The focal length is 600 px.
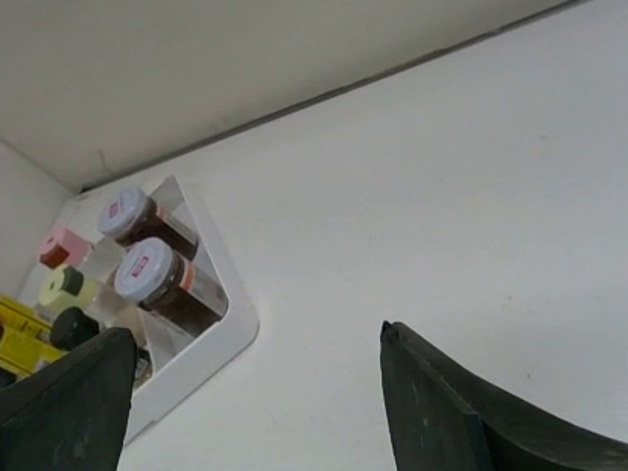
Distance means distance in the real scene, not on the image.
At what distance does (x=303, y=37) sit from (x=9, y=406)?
2.010ft

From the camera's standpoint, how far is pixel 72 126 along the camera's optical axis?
33.09 inches

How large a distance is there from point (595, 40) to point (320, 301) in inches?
12.29

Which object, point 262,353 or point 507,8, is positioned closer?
point 262,353

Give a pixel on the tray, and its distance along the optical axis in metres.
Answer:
[222,335], 0.510 metres

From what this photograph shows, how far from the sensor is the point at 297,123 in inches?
27.27

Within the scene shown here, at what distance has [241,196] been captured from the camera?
0.674m

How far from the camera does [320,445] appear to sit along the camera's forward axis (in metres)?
0.431

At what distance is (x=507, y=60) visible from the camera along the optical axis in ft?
1.823

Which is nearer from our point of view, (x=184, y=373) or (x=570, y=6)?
(x=184, y=373)

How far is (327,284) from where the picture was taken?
0.520 m

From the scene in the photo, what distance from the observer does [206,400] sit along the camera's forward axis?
52.1 cm

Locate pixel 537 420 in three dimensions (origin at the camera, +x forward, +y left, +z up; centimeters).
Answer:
(8.6, -3.2, -2.6)

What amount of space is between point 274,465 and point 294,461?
0.018 m

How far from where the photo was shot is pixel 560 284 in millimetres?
401

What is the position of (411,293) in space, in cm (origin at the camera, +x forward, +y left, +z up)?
(46.4, -7.4, -4.5)

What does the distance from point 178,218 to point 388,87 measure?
0.936 feet

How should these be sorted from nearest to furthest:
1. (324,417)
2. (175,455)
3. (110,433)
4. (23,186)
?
1. (110,433)
2. (324,417)
3. (175,455)
4. (23,186)
